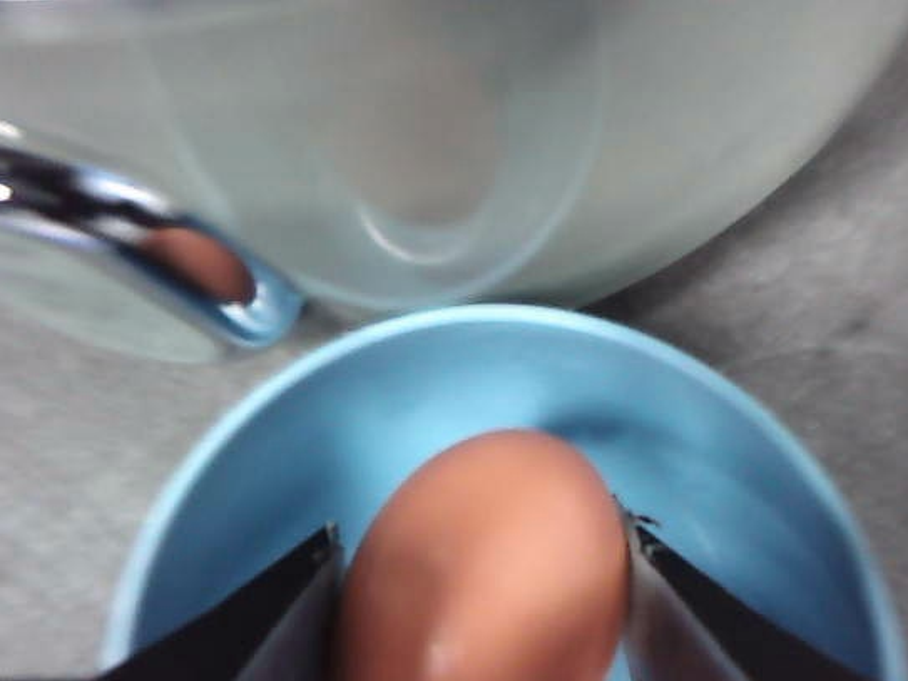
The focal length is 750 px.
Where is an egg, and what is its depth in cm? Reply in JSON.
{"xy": [485, 608], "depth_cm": 10.1}
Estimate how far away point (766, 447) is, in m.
0.118
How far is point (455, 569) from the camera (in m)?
0.103
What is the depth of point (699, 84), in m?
0.110
